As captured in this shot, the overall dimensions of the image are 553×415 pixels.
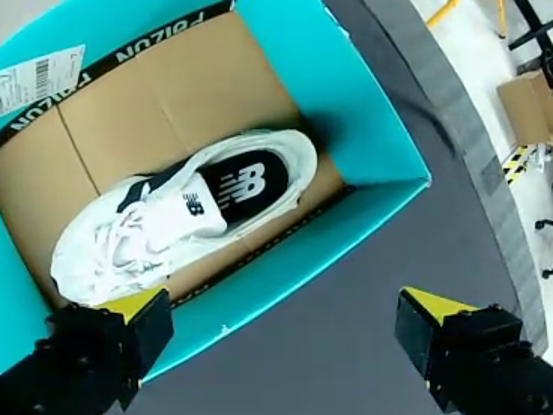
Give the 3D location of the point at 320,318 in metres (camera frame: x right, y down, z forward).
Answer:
(0.055, 0.141, 0.382)

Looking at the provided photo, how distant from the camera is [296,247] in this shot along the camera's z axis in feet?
0.945

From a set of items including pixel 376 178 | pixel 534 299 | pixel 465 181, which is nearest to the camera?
pixel 376 178

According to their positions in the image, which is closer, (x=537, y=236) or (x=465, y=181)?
(x=465, y=181)

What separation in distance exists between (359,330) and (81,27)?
47.1 cm

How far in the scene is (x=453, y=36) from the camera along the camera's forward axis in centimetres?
135.3

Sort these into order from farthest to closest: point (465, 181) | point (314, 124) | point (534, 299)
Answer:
1. point (534, 299)
2. point (465, 181)
3. point (314, 124)

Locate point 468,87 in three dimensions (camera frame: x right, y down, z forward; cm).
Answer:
(103.0, -62.0, 137.8)

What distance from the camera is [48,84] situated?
0.248m

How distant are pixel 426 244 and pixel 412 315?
1.204 ft

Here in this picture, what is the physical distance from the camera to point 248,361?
0.361 m

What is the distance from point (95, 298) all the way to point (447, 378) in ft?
0.882

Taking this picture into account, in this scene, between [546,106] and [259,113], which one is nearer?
[259,113]

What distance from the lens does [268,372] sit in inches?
14.44

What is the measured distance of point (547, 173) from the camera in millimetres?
1572

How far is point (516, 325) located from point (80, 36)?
346mm

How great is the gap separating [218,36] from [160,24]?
0.265 ft

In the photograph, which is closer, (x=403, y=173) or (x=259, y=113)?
(x=403, y=173)

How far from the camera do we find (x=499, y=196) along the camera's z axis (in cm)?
46.2

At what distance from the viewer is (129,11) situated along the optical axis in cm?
23.1

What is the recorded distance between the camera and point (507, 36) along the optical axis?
5.000 ft

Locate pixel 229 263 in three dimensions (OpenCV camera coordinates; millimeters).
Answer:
(-53, 63, 347)

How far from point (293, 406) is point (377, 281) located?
211 mm
